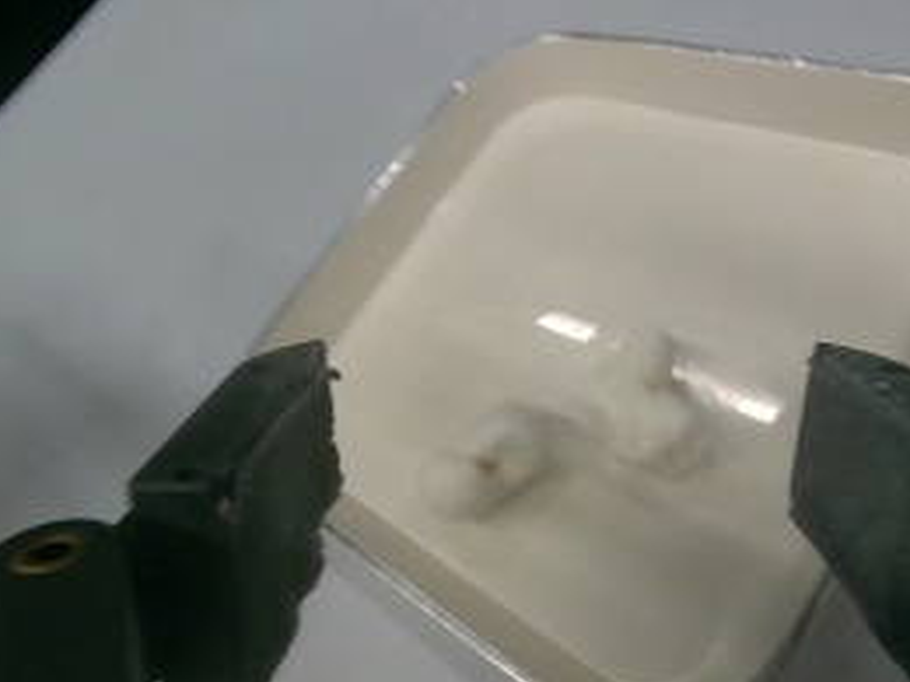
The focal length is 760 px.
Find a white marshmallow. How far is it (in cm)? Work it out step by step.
Position in the image: (498, 456)
Endpoints: (435, 512), (538, 418)
Apparent span = sqrt((538 - 435)**2 + (512 - 418)**2) = 139 px
Physical span ~ 3.1 cm
Depth = focal length * physical span / apparent span = 760 * 3.1 / 139 = 16.9 cm
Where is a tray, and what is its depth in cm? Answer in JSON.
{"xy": [733, 201], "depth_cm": 19.1}
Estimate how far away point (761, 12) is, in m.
0.223
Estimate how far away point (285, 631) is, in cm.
8.0
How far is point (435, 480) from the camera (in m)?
0.164
